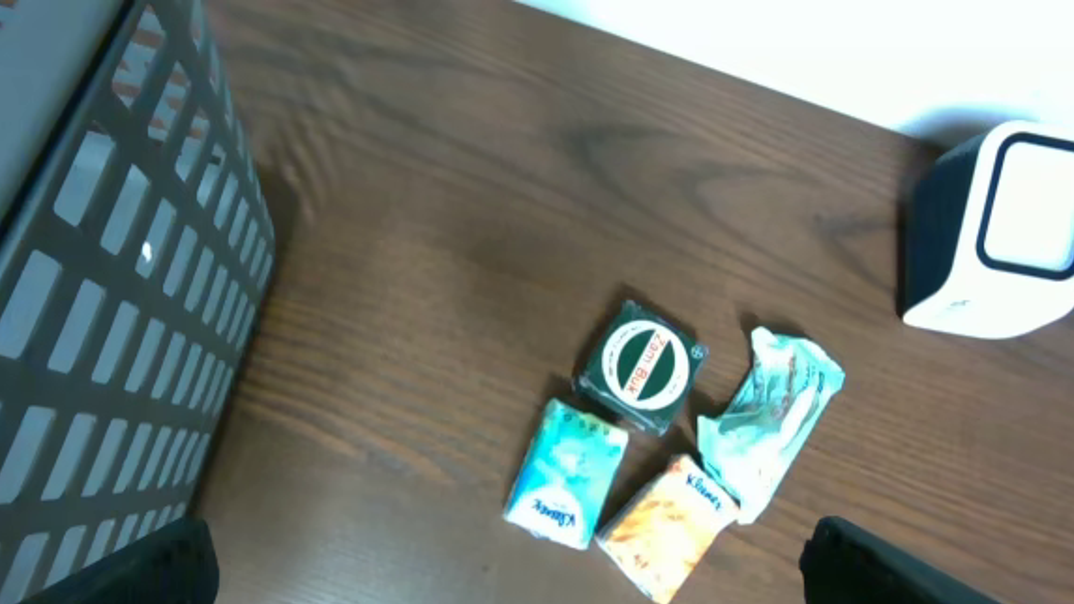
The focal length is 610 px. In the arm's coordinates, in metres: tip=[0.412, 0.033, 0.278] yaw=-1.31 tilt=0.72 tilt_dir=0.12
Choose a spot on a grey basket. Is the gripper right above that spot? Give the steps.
Grey basket: pixel (90, 235)
Spot straight below the gripper: (443, 513)
Gap right in the picture ~ -0.105 m
Gap up in the picture ~ 0.076 m
Picture right, in the arm's axes = (cos(yaw), sin(yaw)) = (cos(-1.31), sin(-1.31)) = (0.258, -0.966)
Picture up, in the arm's axes = (-sin(yaw), cos(yaw)) = (0.966, 0.258)
Move = gap right * picture right + gap up * picture up = -0.105 * (0.258, -0.966) + 0.076 * (0.966, 0.258) = (0.046, 0.121) m
Target = tip + move = (0.412, 0.033) + (0.046, 0.121) = (0.458, 0.154) m
Length of the move = sqrt(0.046**2 + 0.121**2) = 0.129 m
Lined up (within 0.02 m)? 0.129 >= 0.02, so no
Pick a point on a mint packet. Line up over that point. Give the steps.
Mint packet: pixel (748, 441)
Spot straight below the gripper: (443, 513)
Gap right in the picture ~ 0.178 m
Gap up in the picture ~ 0.044 m
Picture right, in the arm's axes = (cos(yaw), sin(yaw)) = (cos(-1.31), sin(-1.31)) = (0.258, -0.966)
Picture up, in the arm's axes = (-sin(yaw), cos(yaw)) = (0.966, 0.258)
Move = gap right * picture right + gap up * picture up = 0.178 * (0.258, -0.966) + 0.044 * (0.966, 0.258) = (0.088, -0.161) m
Target = tip + move = (0.412, 0.033) + (0.088, -0.161) = (0.500, -0.128) m
Length of the move = sqrt(0.088**2 + (-0.161)**2) = 0.183 m
Lined up before moving (within 0.02 m)? 0.183 >= 0.02, so no
